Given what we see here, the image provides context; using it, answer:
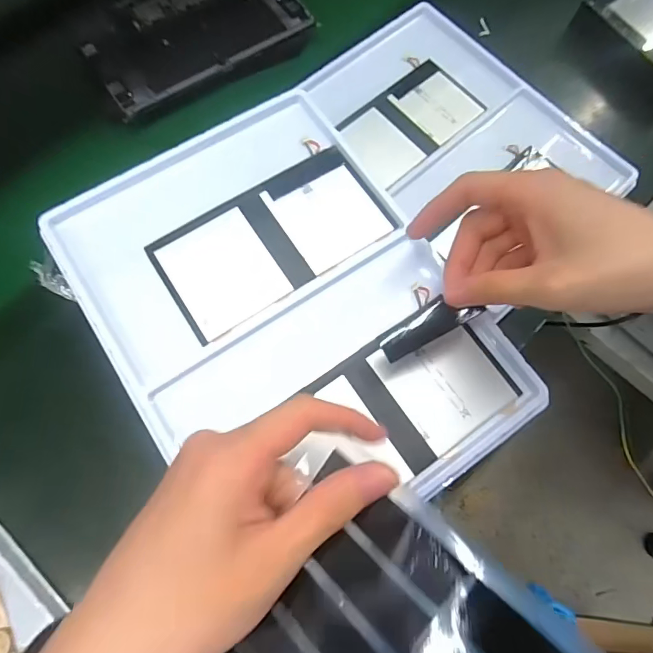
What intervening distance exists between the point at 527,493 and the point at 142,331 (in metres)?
1.087

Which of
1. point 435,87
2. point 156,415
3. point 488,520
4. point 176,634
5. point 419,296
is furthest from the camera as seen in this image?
point 488,520

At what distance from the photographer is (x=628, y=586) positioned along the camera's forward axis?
103.8 centimetres

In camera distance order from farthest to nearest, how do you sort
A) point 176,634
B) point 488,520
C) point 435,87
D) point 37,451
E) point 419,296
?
point 488,520
point 435,87
point 37,451
point 419,296
point 176,634

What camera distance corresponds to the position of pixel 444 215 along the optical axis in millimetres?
278

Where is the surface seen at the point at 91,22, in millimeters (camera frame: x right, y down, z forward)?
(-284, -367, 529)

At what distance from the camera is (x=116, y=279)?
321 mm

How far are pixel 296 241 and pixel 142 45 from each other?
37.2 cm

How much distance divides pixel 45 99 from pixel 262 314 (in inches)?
16.72

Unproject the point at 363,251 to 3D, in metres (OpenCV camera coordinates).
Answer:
(0.028, -0.058, 0.338)

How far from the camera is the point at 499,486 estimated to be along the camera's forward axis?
1.084 meters

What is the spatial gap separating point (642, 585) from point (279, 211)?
126.2 centimetres

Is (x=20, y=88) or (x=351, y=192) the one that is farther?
(x=20, y=88)

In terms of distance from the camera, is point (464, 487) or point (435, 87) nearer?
point (435, 87)

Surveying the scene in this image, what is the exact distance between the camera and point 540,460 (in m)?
1.097

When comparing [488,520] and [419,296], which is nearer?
[419,296]

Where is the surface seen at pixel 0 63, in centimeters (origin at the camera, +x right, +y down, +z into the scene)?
(-38.4, -31.0, 51.6)

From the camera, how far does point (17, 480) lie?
371 mm

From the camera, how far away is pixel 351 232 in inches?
13.58

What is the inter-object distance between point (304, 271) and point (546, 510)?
42.05 inches

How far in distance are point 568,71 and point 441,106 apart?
21.2 centimetres

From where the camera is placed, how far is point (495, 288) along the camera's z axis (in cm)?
24.9

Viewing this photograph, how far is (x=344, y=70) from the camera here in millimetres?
487
